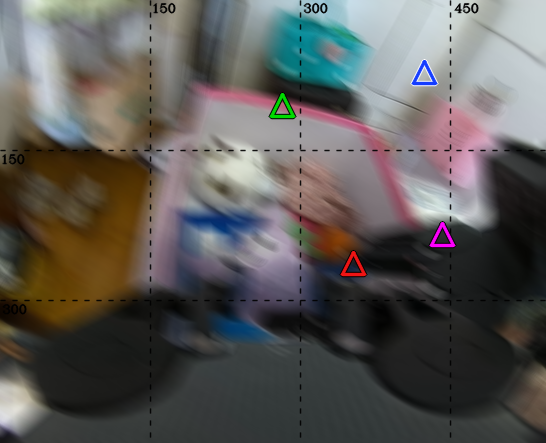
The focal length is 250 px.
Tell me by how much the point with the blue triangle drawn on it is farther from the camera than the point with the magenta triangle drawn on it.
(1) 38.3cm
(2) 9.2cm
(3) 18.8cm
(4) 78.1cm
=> 4
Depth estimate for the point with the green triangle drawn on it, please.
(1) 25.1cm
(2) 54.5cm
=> 1
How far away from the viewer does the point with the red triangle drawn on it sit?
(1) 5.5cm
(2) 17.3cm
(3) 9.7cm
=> 2
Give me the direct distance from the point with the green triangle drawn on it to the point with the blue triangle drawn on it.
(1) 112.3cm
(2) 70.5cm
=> 1
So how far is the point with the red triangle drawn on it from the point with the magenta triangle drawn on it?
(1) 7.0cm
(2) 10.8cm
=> 1
